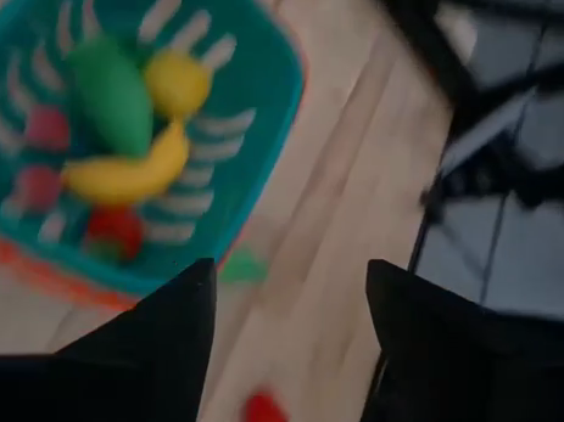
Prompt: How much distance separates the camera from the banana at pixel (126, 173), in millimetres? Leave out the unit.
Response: 254

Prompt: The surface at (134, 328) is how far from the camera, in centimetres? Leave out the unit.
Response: 6.4

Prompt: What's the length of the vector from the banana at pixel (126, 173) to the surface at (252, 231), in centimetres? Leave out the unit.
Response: 15.0

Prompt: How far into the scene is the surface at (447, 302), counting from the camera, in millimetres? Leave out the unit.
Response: 81

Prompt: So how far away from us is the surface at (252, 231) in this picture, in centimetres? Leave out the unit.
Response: 37.7

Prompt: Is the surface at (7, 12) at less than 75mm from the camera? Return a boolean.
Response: false

